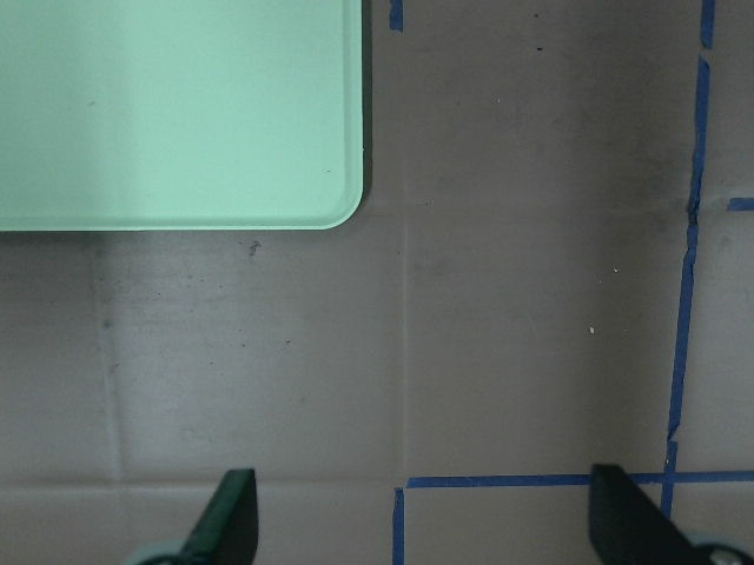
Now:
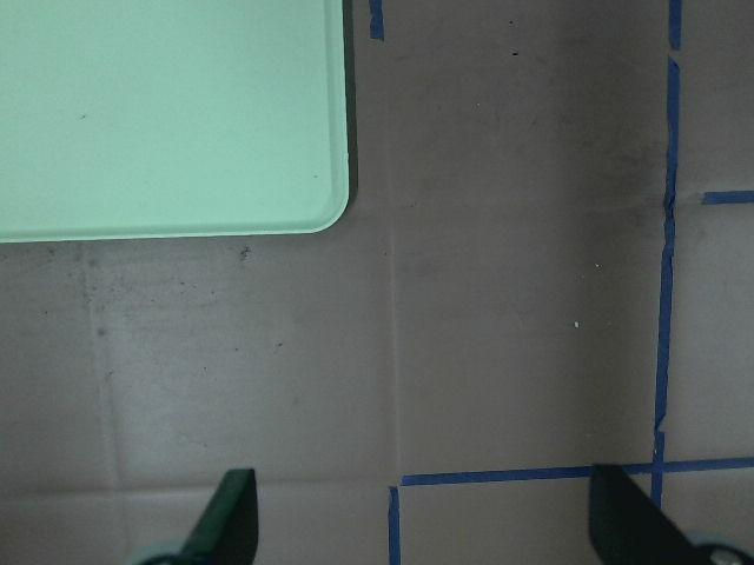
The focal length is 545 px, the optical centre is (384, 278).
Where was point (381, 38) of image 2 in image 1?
[400, 29]
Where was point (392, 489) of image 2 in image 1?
[398, 490]
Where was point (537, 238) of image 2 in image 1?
[555, 240]
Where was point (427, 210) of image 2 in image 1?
[442, 208]
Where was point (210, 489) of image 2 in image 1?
[212, 486]
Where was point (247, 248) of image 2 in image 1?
[257, 243]
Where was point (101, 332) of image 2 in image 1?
[107, 324]
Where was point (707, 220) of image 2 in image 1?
[732, 227]
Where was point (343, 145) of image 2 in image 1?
[358, 139]
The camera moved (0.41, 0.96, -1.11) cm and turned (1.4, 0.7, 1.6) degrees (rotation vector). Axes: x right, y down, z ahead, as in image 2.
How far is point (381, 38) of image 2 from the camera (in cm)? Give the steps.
Match in image 1: (400, 29)
Lens distortion: small
Without the rotation = (400, 29) rotated by (-1.4, -0.7, -1.6) degrees = (387, 45)
Shift in y = 45 - 38 = 7 px, too small to triangulate
Depth ~ 42.7 cm
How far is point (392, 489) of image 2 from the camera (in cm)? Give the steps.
Match in image 1: (398, 490)
Lens distortion: small
Without the rotation = (398, 490) rotated by (-1.4, -0.7, -1.6) degrees = (398, 505)
Shift in y = 505 - 489 = 16 px
Pixels from centre = 505 - 278 = 227 px
Depth = (focal length * move down - pixels from centre * move ahead) / shift = (545 * 0.96 - 227 * (-1.11)) / 16 = (523.2 - (-251.97)) / 16 = 775.17 / 16 = 48.4 cm
